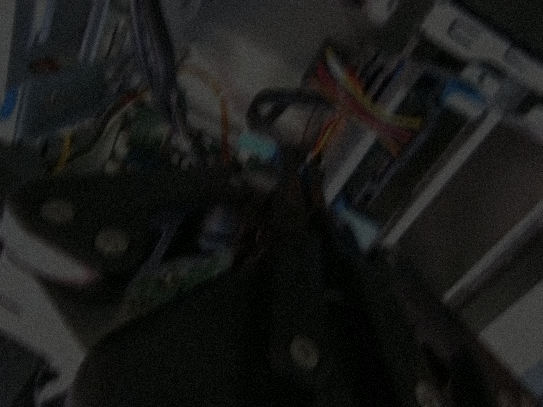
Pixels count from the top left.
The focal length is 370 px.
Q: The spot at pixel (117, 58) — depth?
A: Maybe 22.7 centimeters.
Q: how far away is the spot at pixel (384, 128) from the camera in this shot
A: Close to 16.1 centimeters.
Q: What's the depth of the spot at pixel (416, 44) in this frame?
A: Maybe 17.9 centimeters.
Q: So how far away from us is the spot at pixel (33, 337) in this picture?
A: I'd estimate 7.3 centimeters.
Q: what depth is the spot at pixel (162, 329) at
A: I'd estimate 6.3 centimeters.
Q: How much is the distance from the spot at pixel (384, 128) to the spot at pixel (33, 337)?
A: 14.5 centimeters
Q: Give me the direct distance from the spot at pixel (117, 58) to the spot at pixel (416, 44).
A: It comes to 17.5 centimeters.
